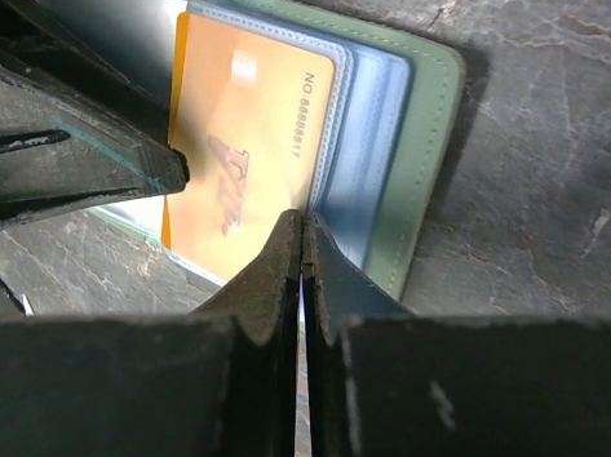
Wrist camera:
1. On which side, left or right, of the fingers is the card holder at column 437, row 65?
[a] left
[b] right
[b] right
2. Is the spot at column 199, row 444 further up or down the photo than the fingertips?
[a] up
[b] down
[b] down
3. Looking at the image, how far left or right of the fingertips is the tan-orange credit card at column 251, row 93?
left by 1.4 cm
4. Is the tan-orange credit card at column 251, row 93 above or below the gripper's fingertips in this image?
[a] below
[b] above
[b] above
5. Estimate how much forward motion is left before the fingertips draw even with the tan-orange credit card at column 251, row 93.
2.8 cm
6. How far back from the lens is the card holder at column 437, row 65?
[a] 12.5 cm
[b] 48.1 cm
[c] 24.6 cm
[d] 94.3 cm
[a] 12.5 cm
